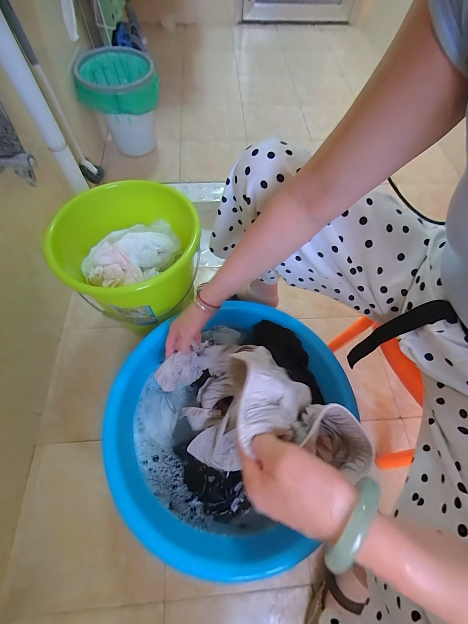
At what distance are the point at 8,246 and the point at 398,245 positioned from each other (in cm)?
77.5

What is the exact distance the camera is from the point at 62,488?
0.61 m

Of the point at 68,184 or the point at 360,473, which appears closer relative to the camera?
the point at 360,473

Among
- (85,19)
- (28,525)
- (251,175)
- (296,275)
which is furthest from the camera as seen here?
(85,19)

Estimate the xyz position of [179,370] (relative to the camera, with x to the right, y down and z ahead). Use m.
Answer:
(-0.112, 0.118, 0.545)

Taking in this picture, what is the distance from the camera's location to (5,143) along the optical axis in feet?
1.75

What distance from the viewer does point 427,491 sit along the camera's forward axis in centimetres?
34.8

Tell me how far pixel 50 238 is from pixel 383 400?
85.7cm

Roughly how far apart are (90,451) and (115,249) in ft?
1.57

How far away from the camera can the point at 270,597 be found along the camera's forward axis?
1.789 ft

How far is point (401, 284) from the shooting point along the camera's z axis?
1.403 ft

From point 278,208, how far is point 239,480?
0.52 meters

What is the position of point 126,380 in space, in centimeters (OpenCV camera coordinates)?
(-24.0, 15.3, 59.7)

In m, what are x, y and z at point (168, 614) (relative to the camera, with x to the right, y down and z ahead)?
(-0.127, 0.586, 0.518)

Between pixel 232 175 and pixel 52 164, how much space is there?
551 millimetres

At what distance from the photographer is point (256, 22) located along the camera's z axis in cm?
164.4

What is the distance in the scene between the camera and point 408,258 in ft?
1.38

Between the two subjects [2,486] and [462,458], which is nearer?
[462,458]

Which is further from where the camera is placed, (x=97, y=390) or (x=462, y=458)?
(x=97, y=390)

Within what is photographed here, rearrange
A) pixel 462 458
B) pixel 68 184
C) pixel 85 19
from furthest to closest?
pixel 85 19, pixel 68 184, pixel 462 458

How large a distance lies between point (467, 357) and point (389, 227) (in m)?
0.21

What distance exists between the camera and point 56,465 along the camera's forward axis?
626 millimetres

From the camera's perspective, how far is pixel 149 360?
0.63 metres
